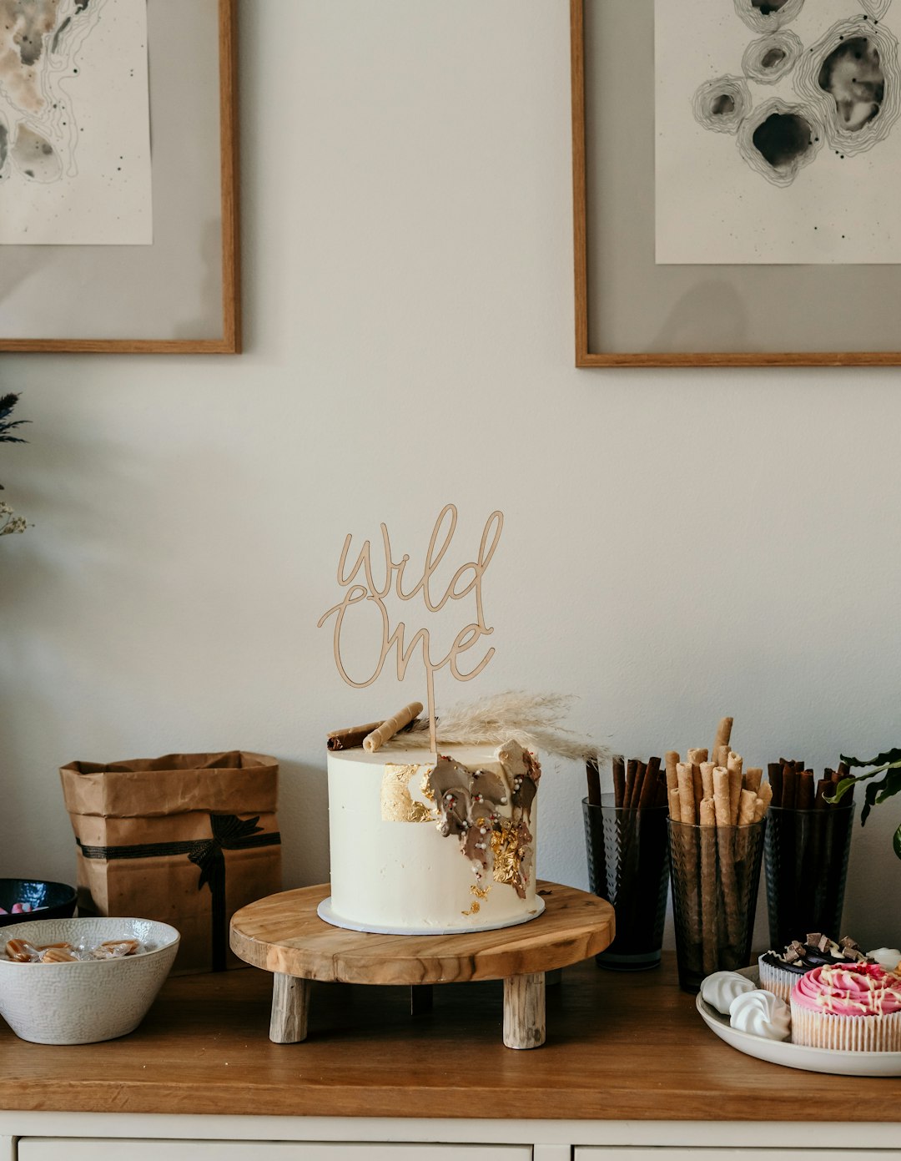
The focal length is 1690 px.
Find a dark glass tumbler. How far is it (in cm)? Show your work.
Position in the image: (628, 878)
Endpoints: (610, 795), (640, 968)
Size in the image = sqrt((640 - 610)^2 + (968 - 795)^2) = 176 px
True size: about 15.4 cm
Distance from the camera = focal length * true size / size in the image = 1690 * 15.4 / 176 = 147.9 cm
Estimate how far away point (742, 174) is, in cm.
156.9
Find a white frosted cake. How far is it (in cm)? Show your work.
Position in the image: (431, 840)
Endpoints: (331, 851), (533, 825)
Size in the image = sqrt((533 - 331)^2 + (851 - 825)^2) = 204 px
True size: about 15.6 cm
Distance from the camera = focal length * true size / size in the image = 1690 * 15.6 / 204 = 129.2 cm
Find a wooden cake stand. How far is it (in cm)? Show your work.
Position in the image: (415, 959)
Endpoints: (239, 956), (607, 945)
Size in the image = sqrt((607 - 239)^2 + (956 - 945)^2) = 368 px
True size: about 28.0 cm
Distance from the camera = focal length * true size / size in the image = 1690 * 28.0 / 368 = 128.6 cm
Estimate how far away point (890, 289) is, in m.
1.570
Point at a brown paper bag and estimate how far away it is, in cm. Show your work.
Position in the image: (178, 843)
Endpoints: (64, 795), (280, 882)
Size in the image = sqrt((280 - 64)^2 + (882 - 795)^2) = 233 px
True size: about 20.3 cm
Distance from the camera = focal length * true size / size in the image = 1690 * 20.3 / 233 = 147.2 cm
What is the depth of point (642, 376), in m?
1.579
